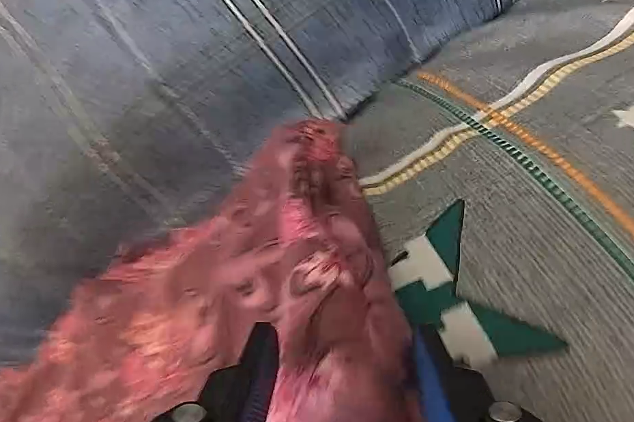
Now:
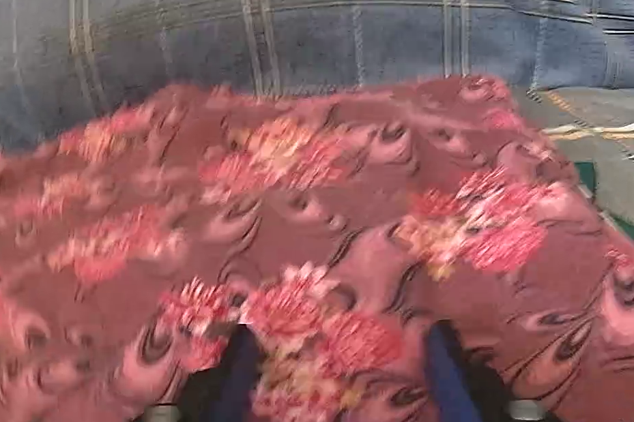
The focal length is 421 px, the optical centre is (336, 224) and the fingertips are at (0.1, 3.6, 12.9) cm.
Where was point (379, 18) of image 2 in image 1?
[212, 100]
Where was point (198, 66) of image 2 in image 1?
[103, 230]
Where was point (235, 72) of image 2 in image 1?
[133, 217]
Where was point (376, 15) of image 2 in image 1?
[206, 100]
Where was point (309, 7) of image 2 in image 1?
[148, 133]
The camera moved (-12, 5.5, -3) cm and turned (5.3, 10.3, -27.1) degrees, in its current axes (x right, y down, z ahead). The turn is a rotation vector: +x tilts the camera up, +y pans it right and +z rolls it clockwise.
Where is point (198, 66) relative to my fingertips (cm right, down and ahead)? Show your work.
In image 1: (103, 230)
Lens distortion: too large to triangulate
Estimated depth ≈ 30.2 cm
Right of the camera ≈ -10.9 cm
Down from the camera ≈ -12.5 cm
From the fingertips = (right, down, depth) − fingertips = (-10.9, -12.5, 30.2) − (0.1, 3.6, 12.9) = (-11.0, -16.1, 17.3) cm
Between the fingers? no
